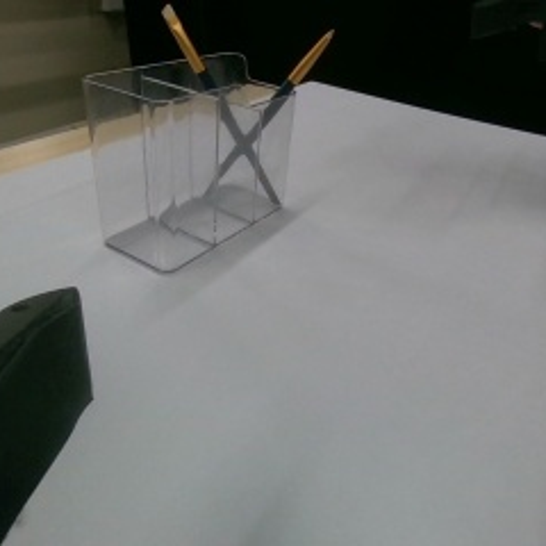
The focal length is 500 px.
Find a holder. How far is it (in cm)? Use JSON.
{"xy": [189, 142], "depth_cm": 26.1}
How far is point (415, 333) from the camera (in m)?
0.27
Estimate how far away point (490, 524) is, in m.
0.18
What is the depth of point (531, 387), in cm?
23.8
